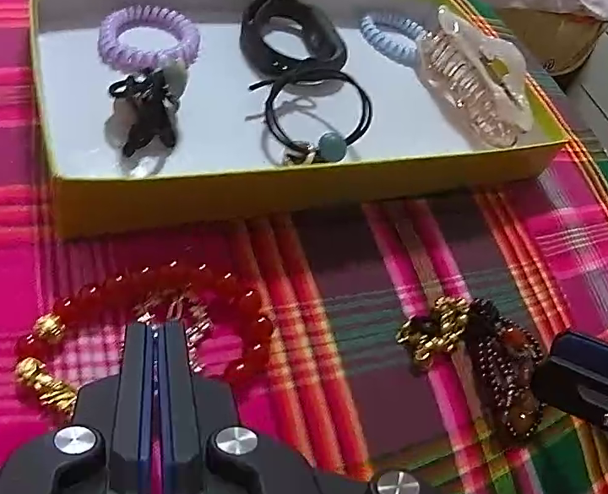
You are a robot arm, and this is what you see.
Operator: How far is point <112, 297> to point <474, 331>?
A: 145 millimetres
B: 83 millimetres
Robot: A
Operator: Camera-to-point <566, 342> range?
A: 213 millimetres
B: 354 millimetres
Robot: A
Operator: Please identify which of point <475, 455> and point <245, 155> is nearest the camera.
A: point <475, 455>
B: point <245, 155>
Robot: A
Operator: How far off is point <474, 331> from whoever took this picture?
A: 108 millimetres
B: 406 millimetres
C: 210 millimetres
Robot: C
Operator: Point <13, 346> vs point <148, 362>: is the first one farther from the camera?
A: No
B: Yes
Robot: B
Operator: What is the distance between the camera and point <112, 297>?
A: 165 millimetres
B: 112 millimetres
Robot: A
